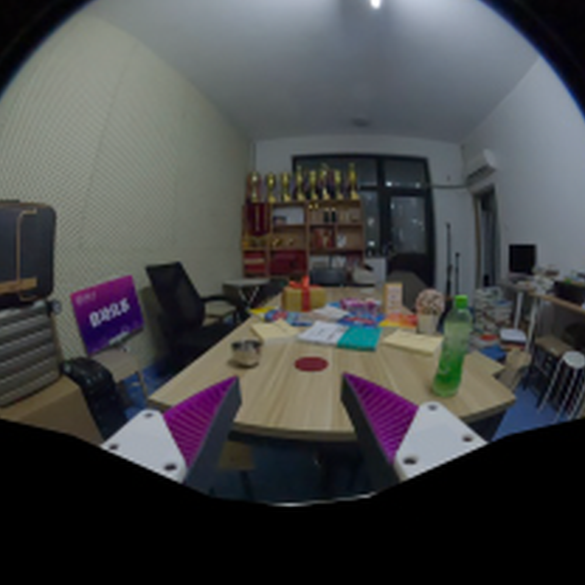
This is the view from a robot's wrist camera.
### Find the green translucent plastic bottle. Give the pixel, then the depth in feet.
(454, 347), 1.3 ft

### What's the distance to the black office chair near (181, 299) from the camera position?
5.8 ft from the camera.

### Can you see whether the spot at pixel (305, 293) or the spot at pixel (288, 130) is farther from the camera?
The spot at pixel (288, 130), by depth.

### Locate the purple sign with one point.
(108, 313)

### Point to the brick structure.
There isn't a brick structure in this view.

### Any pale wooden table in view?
Yep.

